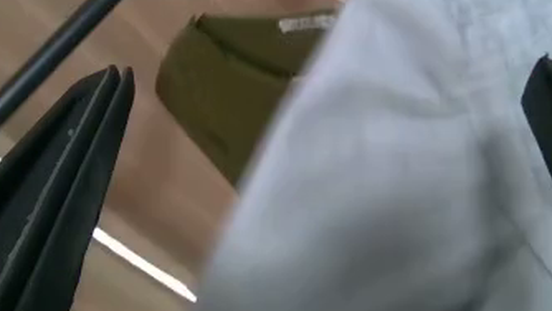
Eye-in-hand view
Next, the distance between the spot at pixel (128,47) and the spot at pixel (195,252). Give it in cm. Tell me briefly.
It's about 36.4 cm.

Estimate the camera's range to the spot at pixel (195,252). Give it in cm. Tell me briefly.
92.4 cm, roughly.

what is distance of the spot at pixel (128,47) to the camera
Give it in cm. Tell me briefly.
I'd estimate 76.5 cm.

